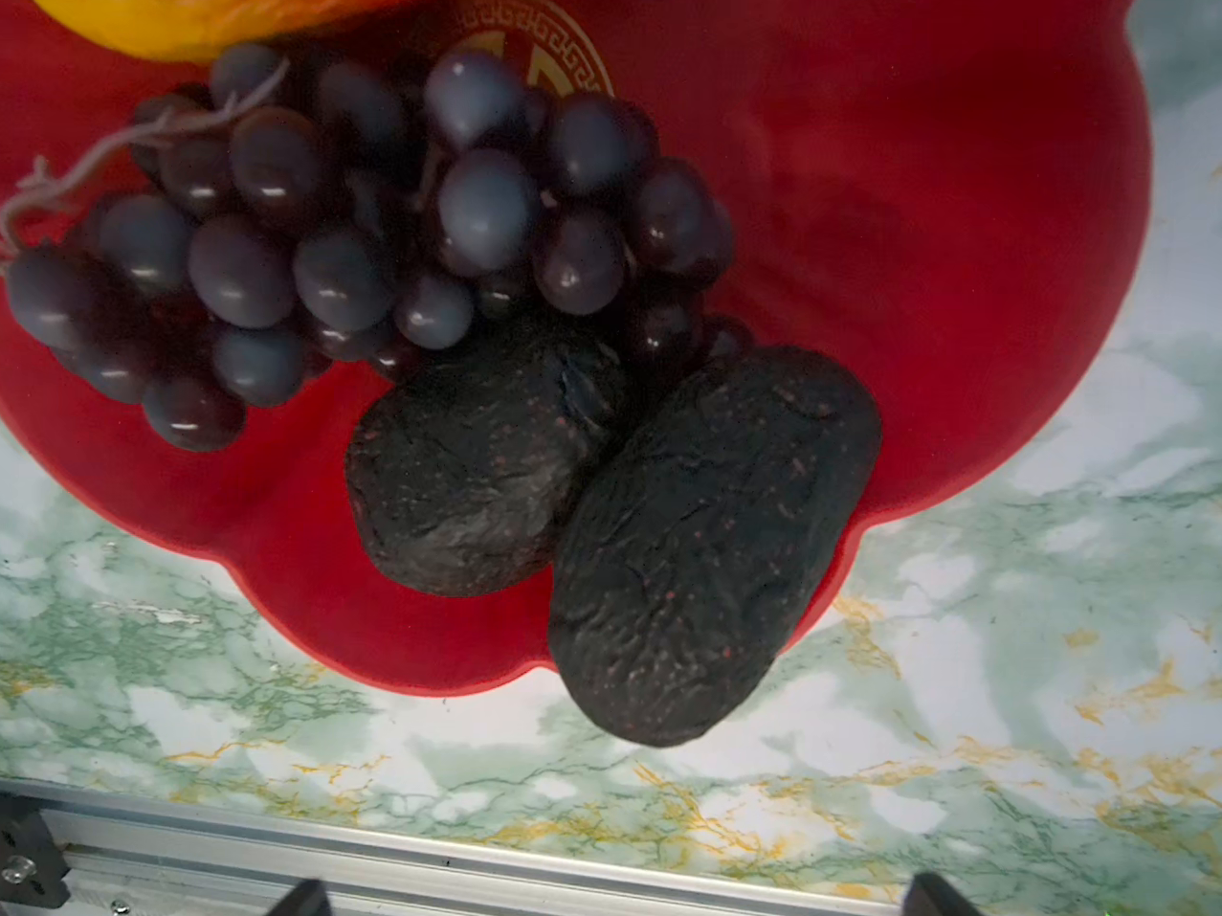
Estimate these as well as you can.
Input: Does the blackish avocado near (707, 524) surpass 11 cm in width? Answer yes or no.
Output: No
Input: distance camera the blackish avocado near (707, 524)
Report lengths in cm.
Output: About 12.0 cm
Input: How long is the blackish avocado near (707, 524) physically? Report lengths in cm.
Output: About 8.1 cm
